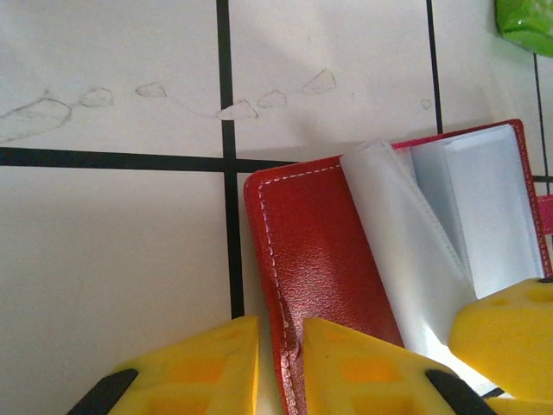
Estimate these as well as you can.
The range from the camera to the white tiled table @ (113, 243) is 8.0 cm.
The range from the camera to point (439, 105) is 14.9 cm.
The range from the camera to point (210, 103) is 9.5 cm.
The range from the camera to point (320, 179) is 10.4 cm.
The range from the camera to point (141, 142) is 8.5 cm.
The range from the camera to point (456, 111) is 15.5 cm.
